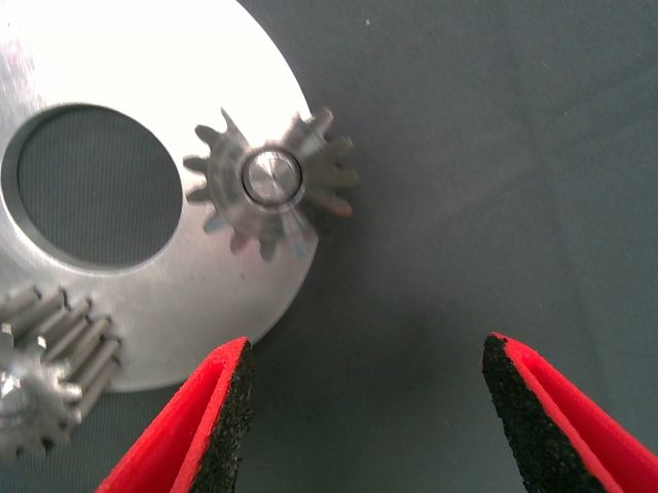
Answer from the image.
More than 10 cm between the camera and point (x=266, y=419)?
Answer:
yes
